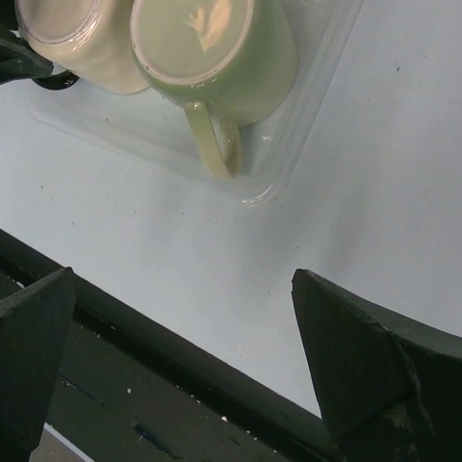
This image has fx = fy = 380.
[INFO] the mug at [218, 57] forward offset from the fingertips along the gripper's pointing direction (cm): 11.1
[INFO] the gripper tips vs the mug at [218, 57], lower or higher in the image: lower
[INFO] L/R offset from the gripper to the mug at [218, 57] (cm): right: 1.8
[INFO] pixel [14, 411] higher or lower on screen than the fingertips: lower
